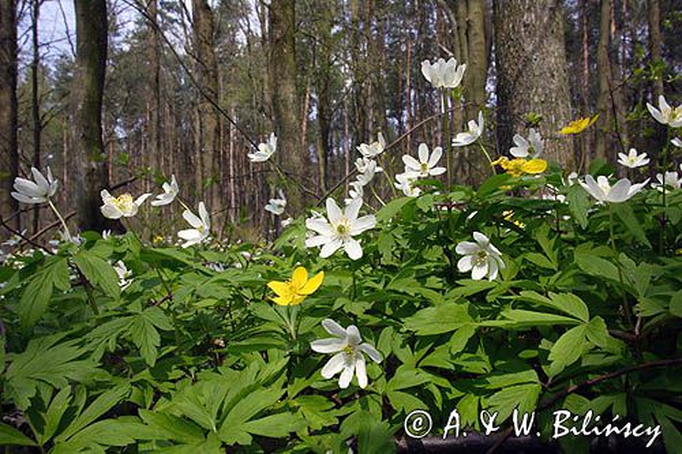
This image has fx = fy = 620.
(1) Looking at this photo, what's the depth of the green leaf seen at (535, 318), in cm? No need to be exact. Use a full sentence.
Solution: Along the camera's viewing axis, the green leaf seen at (535, 318) is 28 centimetres out.
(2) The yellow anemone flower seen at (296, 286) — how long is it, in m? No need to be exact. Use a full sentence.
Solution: From one end to the other, the yellow anemone flower seen at (296, 286) is roughly 0.03 metres.
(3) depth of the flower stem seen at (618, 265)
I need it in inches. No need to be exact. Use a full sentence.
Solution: In camera coordinates, the flower stem seen at (618, 265) has a depth of 11 inches.
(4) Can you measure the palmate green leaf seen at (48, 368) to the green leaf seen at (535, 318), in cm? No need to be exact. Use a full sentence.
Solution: The palmate green leaf seen at (48, 368) and the green leaf seen at (535, 318) sit about 22 centimetres from each other.
